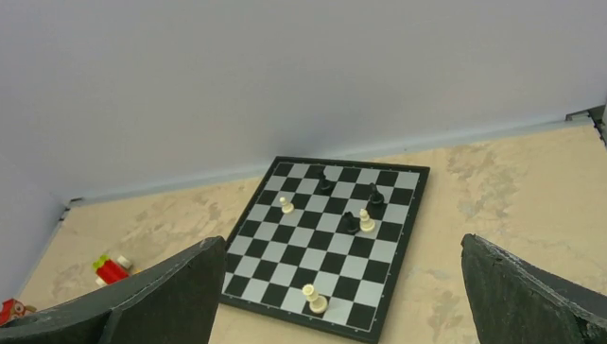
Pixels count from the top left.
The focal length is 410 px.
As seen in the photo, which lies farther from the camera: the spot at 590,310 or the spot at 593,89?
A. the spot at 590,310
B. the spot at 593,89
B. the spot at 593,89
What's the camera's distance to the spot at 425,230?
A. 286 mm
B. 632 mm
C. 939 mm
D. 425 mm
B. 632 mm
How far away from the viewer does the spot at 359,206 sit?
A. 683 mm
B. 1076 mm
A. 683 mm
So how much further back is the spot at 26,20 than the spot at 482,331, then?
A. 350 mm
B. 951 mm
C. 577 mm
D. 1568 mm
C. 577 mm
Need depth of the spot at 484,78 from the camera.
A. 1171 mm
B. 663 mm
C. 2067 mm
B. 663 mm
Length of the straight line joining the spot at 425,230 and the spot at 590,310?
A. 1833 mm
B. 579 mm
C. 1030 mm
B. 579 mm
